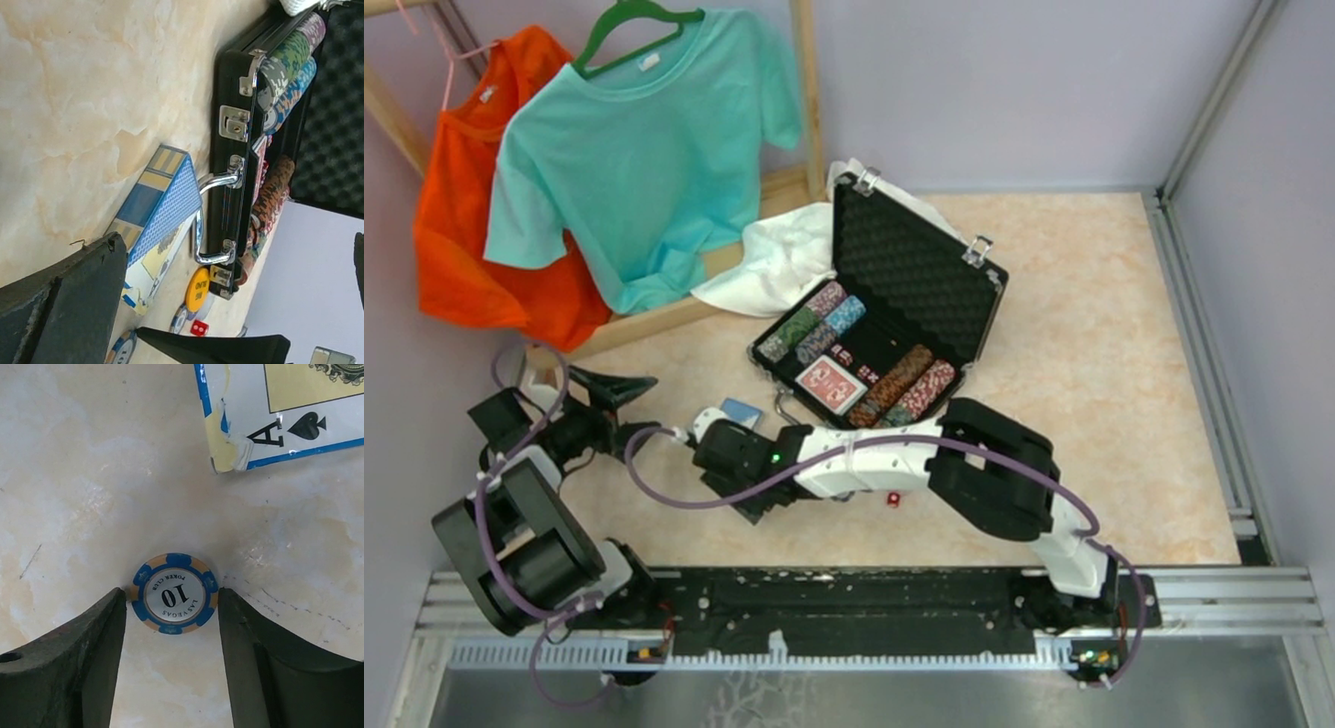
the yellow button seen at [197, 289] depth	42.7 cm
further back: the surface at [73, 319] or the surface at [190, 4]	The surface at [190, 4]
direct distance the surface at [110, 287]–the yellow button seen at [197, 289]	30.6 cm
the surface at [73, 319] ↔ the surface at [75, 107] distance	10.0 cm
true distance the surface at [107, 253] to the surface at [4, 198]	5.3 cm
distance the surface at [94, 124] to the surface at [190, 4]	10.2 cm
